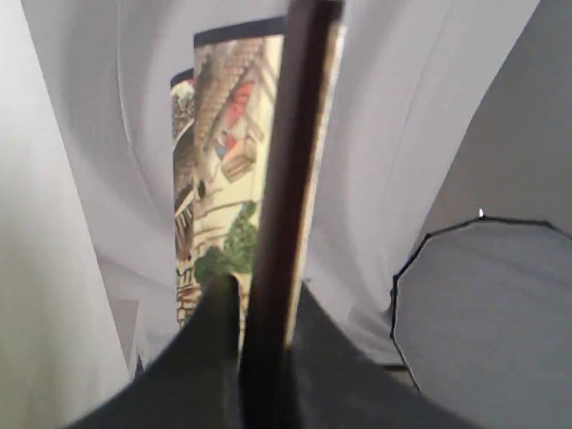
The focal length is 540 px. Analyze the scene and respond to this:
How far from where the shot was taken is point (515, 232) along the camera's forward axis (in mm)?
2288

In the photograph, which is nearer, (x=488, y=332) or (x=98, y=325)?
(x=98, y=325)

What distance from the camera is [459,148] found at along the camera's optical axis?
184.7 cm

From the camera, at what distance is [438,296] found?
2.21 metres

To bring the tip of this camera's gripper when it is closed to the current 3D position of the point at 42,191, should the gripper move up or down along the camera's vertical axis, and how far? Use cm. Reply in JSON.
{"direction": "up", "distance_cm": 3.8}

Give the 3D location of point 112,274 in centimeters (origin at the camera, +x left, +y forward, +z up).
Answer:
(58.3, 178.0, -20.3)

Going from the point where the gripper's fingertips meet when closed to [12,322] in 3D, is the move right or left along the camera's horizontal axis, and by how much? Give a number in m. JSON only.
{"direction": "left", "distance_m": 0.160}

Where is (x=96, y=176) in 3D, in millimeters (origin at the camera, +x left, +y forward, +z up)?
(536, 1480, 106)

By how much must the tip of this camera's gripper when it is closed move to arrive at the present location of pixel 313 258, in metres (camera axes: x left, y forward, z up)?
(-0.102, 1.751, -0.130)

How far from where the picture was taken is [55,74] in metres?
1.22

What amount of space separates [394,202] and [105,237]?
0.93 meters

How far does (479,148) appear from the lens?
74.56 inches

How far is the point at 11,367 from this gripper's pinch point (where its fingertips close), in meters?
0.27

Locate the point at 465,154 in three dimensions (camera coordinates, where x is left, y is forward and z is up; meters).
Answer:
(-0.613, 1.896, 0.210)

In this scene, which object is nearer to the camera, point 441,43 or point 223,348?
point 223,348

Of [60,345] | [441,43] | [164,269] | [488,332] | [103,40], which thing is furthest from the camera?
[488,332]

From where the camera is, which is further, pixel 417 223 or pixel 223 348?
pixel 417 223

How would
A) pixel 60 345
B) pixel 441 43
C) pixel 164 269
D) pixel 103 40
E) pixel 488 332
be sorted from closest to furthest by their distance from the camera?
pixel 60 345, pixel 103 40, pixel 441 43, pixel 164 269, pixel 488 332

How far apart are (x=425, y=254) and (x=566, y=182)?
22.99 inches

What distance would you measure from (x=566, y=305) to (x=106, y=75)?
73.25 inches

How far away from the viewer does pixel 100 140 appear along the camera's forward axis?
4.577 feet

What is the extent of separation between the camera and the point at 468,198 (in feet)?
6.98

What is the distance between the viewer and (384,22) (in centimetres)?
127.5

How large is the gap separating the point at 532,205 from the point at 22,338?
2190mm

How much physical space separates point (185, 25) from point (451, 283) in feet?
5.02

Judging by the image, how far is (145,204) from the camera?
158.6cm

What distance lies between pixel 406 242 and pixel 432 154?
0.42 meters
